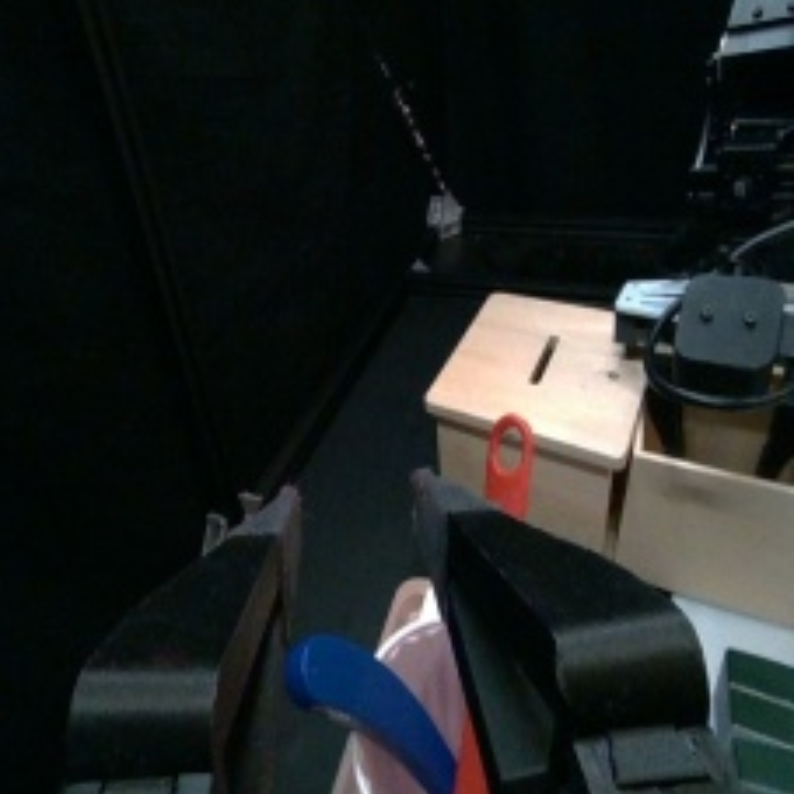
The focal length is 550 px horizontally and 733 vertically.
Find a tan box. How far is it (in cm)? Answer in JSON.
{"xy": [554, 365], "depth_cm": 41.1}
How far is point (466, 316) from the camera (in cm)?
66.9
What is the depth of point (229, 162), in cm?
45.0
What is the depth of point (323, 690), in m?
0.22
